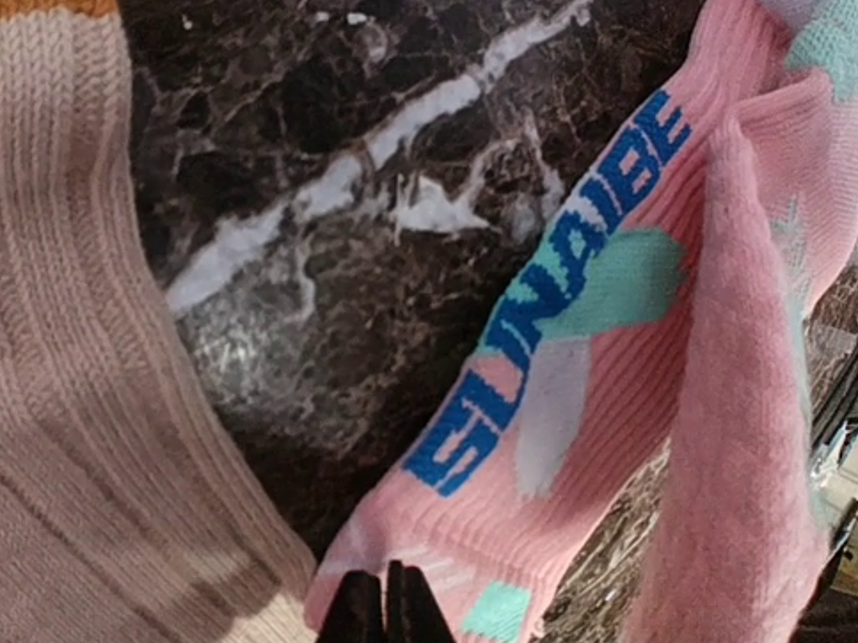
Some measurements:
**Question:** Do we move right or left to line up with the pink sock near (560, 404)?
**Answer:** Looks like right.

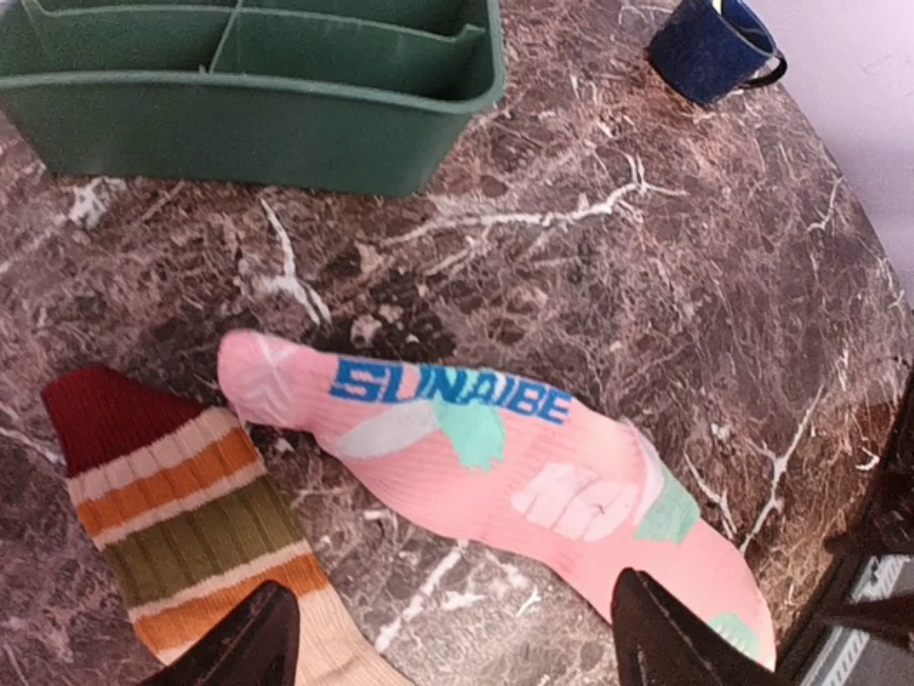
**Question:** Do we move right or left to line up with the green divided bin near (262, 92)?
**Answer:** Looks like left.

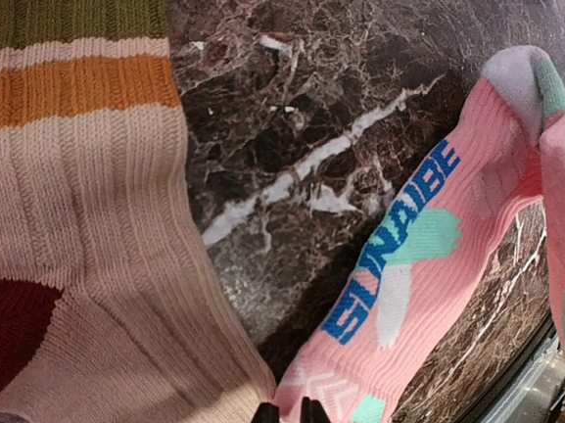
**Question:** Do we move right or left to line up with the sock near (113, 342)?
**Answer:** Looks like left.

